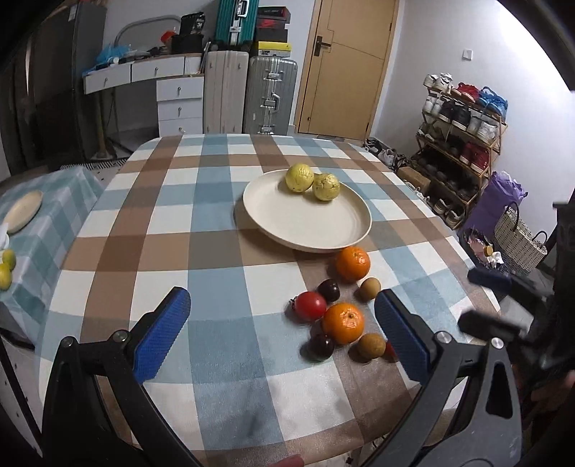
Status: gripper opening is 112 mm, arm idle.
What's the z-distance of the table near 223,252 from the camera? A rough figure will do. 0.33 m.
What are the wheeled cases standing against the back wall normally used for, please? Carrying belongings when travelling
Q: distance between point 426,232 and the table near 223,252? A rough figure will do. 0.46 m.
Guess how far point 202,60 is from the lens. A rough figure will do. 1.37 m.
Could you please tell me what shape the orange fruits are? Round, like a ball
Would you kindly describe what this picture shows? A gripper with dark blue pads reaches over a checked tablecloth with assorted fruits and a plate, in a room with suitcases, a wooden door and a shoe rack.
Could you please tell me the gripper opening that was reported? 112 mm
